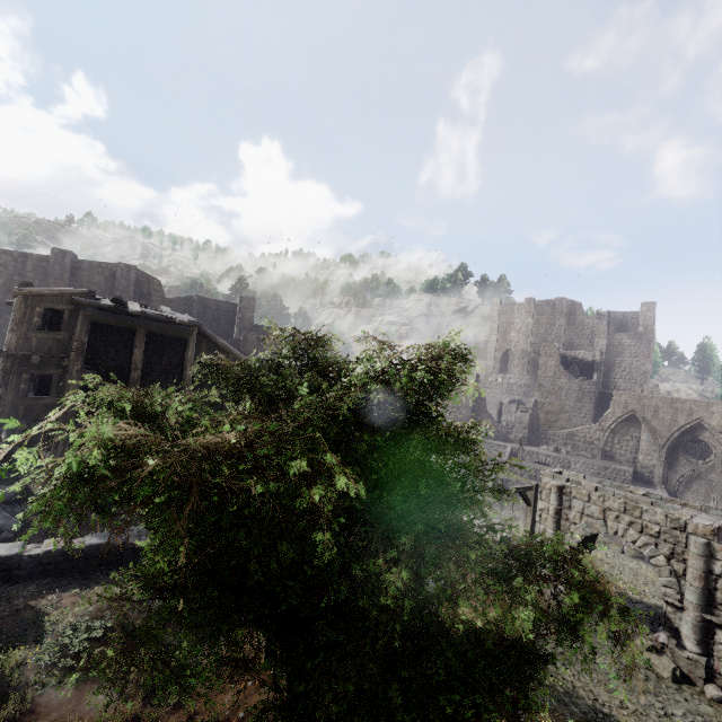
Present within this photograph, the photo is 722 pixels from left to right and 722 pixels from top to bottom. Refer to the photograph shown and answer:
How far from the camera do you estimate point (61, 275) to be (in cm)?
2744

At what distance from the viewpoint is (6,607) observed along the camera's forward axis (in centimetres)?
998

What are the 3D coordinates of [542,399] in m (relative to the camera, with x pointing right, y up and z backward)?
(21.74, -4.67, -43.34)

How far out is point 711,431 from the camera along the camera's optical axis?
85.9 feet

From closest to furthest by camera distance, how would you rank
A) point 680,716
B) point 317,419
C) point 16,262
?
point 317,419, point 680,716, point 16,262

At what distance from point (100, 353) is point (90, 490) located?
19.3m

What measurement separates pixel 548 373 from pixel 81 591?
148ft

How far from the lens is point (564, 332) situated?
51219 mm

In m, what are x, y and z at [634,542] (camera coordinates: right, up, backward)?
(9.91, -6.56, -13.08)

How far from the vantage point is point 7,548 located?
11.1 m

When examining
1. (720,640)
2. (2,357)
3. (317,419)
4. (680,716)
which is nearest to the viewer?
(317,419)

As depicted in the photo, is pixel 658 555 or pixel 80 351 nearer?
pixel 658 555

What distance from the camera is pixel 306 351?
7562mm

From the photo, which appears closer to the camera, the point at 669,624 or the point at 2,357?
the point at 669,624

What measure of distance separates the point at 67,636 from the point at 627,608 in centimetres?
1267

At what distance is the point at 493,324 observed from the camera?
57125 mm

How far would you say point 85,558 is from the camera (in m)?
11.9

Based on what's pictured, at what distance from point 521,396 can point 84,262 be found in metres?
50.8

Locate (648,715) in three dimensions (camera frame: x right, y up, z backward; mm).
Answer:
(7717, -9536, -9703)

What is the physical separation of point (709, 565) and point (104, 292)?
38014 mm

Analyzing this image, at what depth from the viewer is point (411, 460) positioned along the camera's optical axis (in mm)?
6195

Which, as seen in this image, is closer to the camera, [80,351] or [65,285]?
[80,351]

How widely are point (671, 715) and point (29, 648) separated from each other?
16594mm
